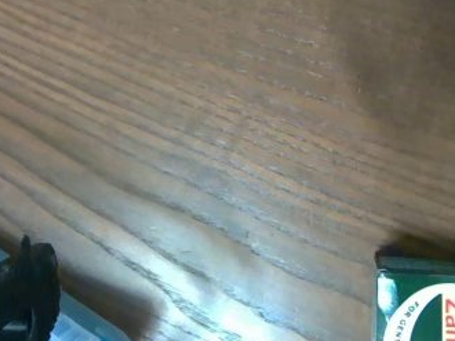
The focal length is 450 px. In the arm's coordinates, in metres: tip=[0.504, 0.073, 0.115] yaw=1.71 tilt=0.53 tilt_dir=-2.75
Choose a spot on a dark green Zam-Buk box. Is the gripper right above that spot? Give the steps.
Dark green Zam-Buk box: pixel (440, 329)
Where the gripper would land: (316, 211)
Error right in the image ≈ 0.052 m
Error up in the image ≈ -0.044 m
Image right, in the arm's axes = (cos(yaw), sin(yaw)) = (cos(1.71), sin(1.71)) = (-0.139, 0.990)
Image up, in the arm's axes = (-sin(yaw), cos(yaw)) = (-0.990, -0.139)
Move = error right × image right + error up × image up = 0.052 × (-0.139, 0.990) + (-0.044) × (-0.990, -0.139) = (0.036, 0.058) m
New position = tip + move = (0.504, 0.073) + (0.036, 0.058) = (0.540, 0.131) m
Distance to move = √(0.036² + 0.058²) = 0.068 m
Lined up (within 0.02 m)? 0.068 ≥ 0.02, so no
